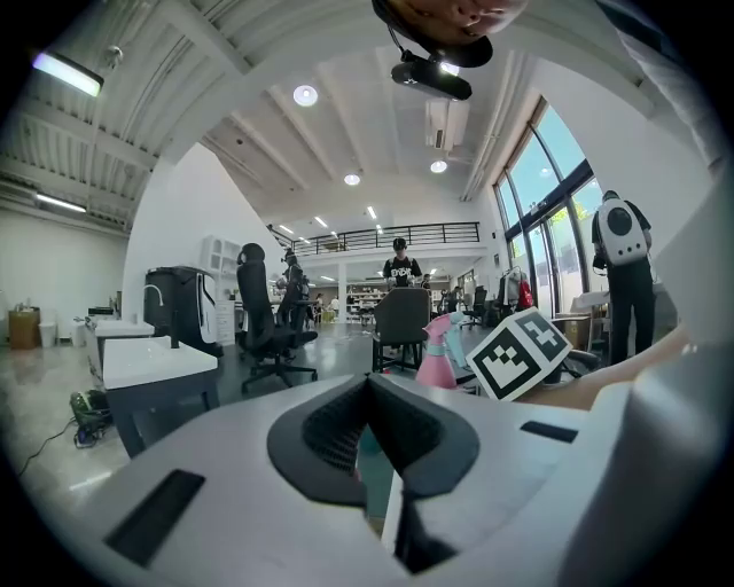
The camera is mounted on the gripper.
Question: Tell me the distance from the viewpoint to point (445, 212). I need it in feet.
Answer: ~19 feet

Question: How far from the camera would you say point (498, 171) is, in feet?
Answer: ~12 feet

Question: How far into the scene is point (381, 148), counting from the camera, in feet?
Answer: ~16 feet

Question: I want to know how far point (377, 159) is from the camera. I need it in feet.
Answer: ~18 feet

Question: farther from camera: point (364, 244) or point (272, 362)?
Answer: Point (364, 244)

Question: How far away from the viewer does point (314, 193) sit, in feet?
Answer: ~22 feet

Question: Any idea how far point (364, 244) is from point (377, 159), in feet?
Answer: ~11 feet

